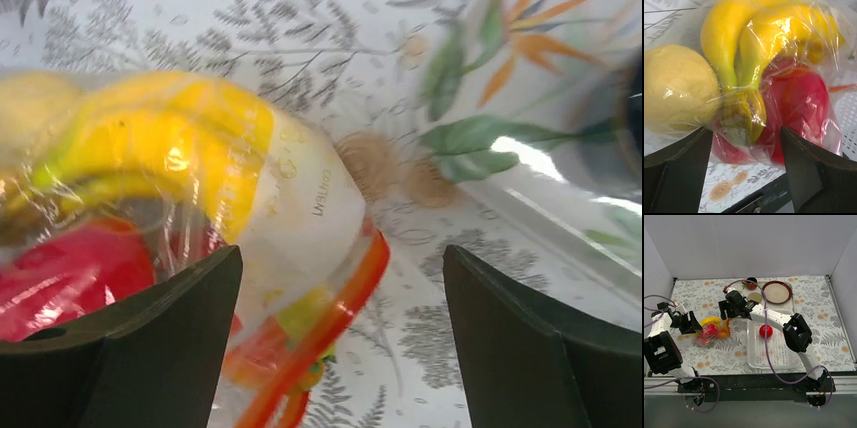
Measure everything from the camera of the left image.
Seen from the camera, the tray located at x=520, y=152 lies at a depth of 8 inches.
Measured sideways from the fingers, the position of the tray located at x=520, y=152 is 3 inches right.
